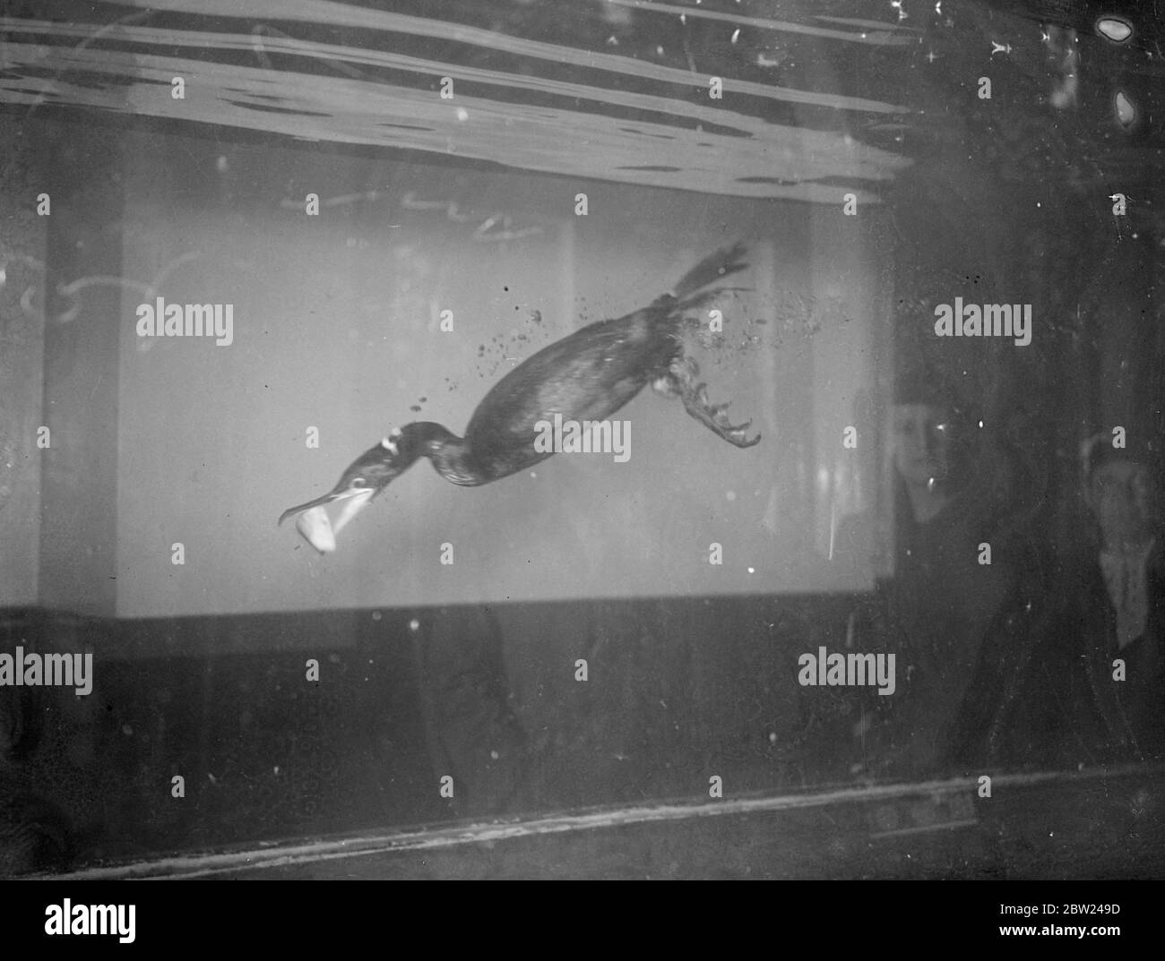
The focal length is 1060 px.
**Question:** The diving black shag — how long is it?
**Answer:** approx. 2.6 feet

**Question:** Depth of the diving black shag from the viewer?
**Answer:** approx. 5.3 feet

